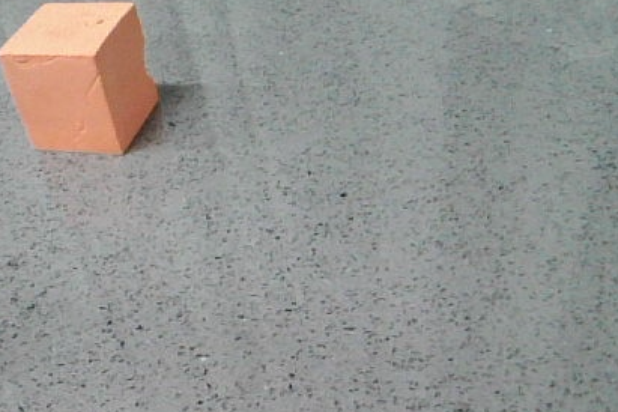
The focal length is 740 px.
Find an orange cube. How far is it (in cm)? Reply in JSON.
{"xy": [81, 86], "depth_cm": 40.1}
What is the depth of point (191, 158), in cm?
41.5
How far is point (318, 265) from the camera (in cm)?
33.9
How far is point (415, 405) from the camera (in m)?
0.28
